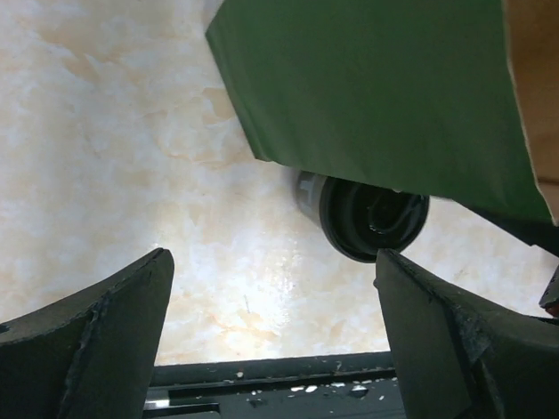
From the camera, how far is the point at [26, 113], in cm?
approximately 28.0 cm
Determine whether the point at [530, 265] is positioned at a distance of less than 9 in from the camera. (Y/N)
N
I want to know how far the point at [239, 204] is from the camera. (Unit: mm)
approximately 348 mm
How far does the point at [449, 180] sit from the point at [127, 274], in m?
approximately 0.106 m
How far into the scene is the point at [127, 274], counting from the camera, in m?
approximately 0.115 m
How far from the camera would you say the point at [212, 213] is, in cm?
approximately 34.1 cm
